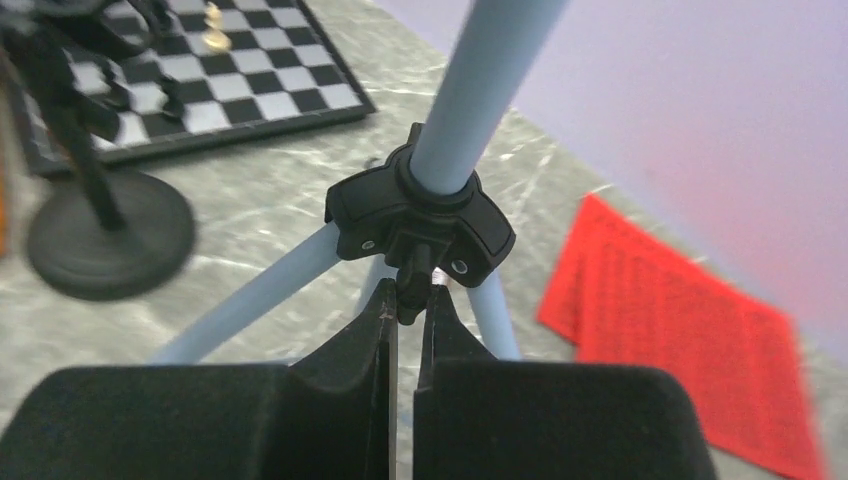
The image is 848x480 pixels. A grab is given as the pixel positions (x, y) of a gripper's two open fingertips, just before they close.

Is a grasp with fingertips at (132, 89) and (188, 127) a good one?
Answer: No

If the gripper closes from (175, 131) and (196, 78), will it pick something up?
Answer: No

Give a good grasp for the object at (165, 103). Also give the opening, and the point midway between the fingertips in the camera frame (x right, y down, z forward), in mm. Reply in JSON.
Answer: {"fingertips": [[147, 98], [194, 104]], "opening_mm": 39, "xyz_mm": [-247, -129, 407]}

